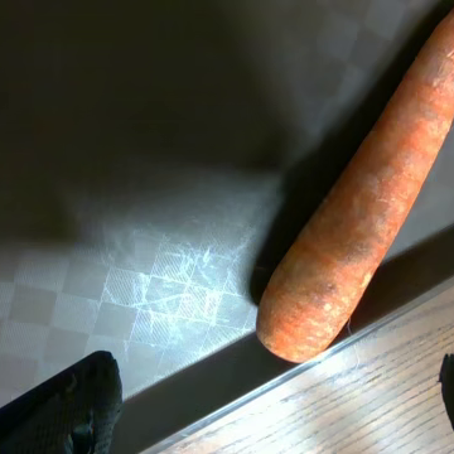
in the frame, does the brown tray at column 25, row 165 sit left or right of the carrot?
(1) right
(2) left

(2) left

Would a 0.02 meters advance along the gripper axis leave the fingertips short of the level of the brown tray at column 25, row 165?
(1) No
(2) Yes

(2) Yes

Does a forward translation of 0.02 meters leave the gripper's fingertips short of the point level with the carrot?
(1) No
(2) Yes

(2) Yes

